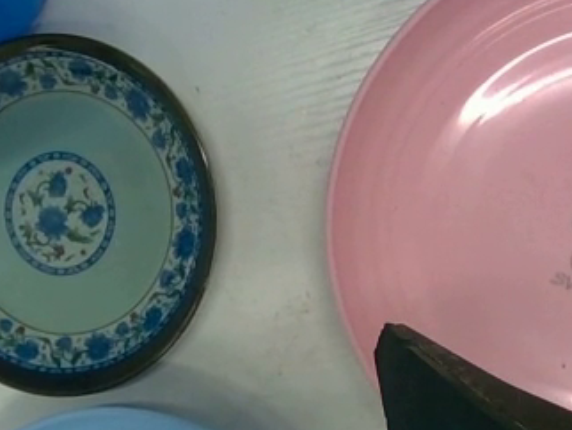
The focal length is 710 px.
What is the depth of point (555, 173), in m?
0.246
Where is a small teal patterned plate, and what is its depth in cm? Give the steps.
Position in the image: (59, 194)
Opposite edges: (56, 36), (56, 393)
Size in the image = 393 − 36 = 357 px
True size ≈ 15.0 cm
Distance from the camera = focal length × true size / size in the image = 710 × 15.0 / 357 = 29.8 cm
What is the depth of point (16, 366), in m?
0.309
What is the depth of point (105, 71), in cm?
28.5
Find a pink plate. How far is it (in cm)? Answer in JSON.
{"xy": [548, 176], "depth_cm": 24.6}
